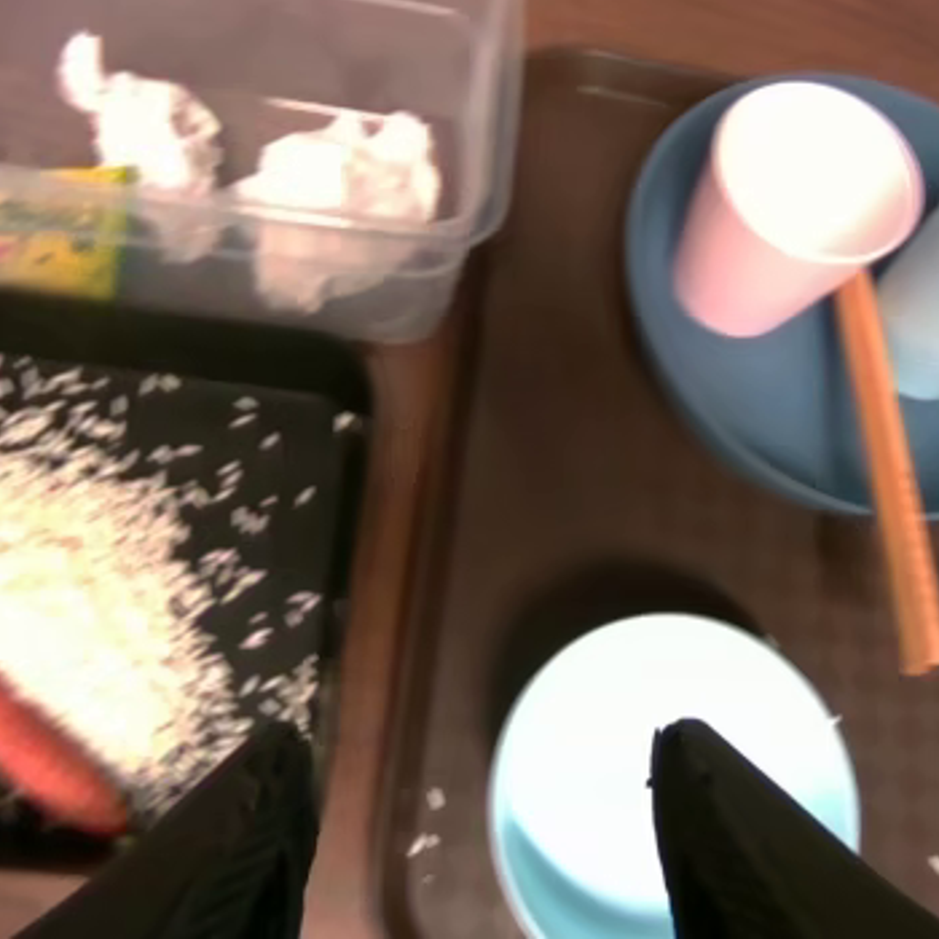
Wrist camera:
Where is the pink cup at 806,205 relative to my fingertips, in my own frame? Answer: right 12.8 centimetres, up 1.2 centimetres, forward 27.6 centimetres
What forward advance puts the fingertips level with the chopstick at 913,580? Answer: 17.3 centimetres
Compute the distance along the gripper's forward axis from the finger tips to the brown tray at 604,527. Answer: 23.1 centimetres
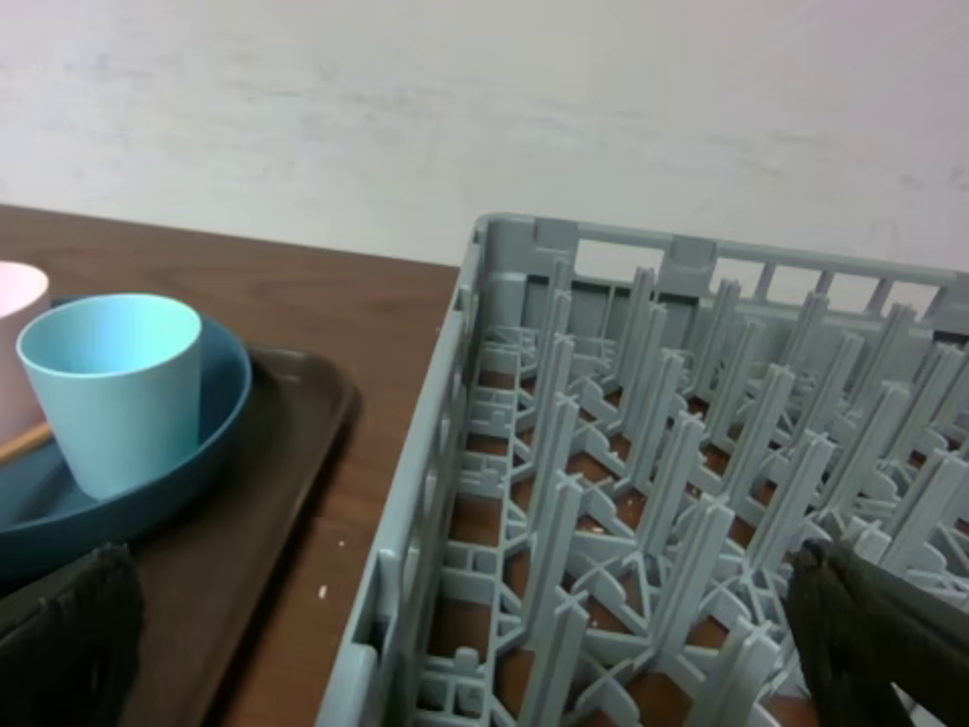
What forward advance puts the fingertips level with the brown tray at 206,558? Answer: 16.5 centimetres
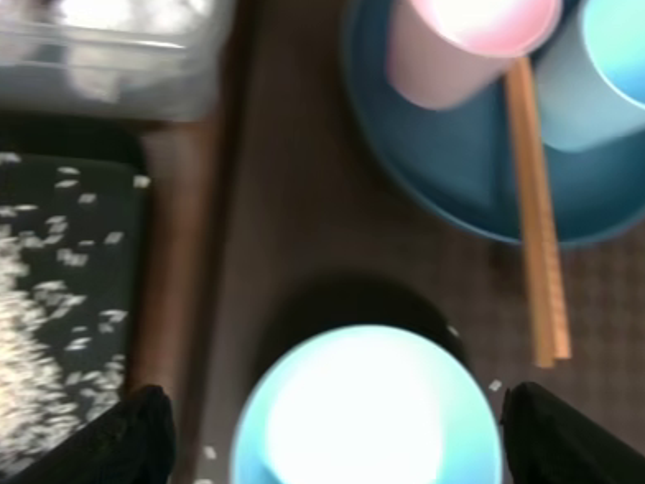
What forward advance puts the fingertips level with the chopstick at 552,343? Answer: 11.6 centimetres
